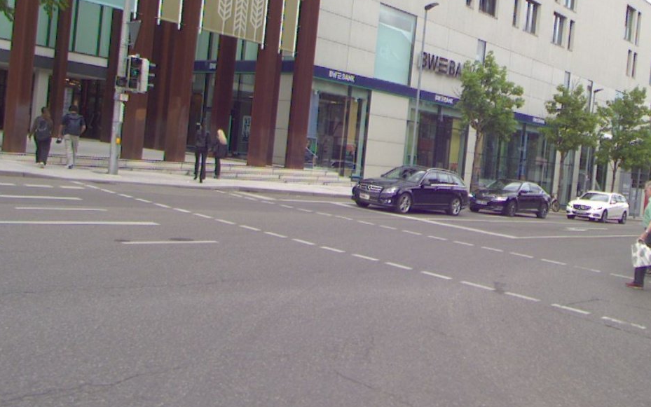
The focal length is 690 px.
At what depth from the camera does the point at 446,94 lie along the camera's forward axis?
127 feet

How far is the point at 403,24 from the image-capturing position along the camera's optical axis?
3778 cm

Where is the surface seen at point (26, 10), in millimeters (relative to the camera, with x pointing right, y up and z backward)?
(-8314, 5275, -20807)

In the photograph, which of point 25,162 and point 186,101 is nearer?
point 25,162

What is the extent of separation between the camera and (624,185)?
59.1 metres

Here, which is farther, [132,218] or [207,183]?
[207,183]

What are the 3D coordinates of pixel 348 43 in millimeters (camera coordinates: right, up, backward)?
(1149, 7318, -32825)

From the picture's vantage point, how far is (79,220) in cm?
1134

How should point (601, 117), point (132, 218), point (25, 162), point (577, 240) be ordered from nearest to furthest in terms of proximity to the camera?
1. point (132, 218)
2. point (577, 240)
3. point (25, 162)
4. point (601, 117)

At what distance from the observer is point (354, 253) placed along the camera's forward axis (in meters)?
11.1

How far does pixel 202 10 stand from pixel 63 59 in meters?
15.4

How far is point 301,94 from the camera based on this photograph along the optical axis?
28.2 metres

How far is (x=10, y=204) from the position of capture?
12.4 metres

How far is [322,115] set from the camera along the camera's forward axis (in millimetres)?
36973

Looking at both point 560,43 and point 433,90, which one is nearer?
point 433,90

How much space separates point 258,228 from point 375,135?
2278 cm

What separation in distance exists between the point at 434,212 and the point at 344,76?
468 inches

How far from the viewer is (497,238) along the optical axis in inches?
642

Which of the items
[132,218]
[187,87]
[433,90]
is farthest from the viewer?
[433,90]

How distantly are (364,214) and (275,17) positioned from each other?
11321 mm

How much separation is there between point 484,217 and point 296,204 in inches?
296

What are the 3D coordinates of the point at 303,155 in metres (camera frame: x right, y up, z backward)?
(-0.83, 1.89, -28.71)

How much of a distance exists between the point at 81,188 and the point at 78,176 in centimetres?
249
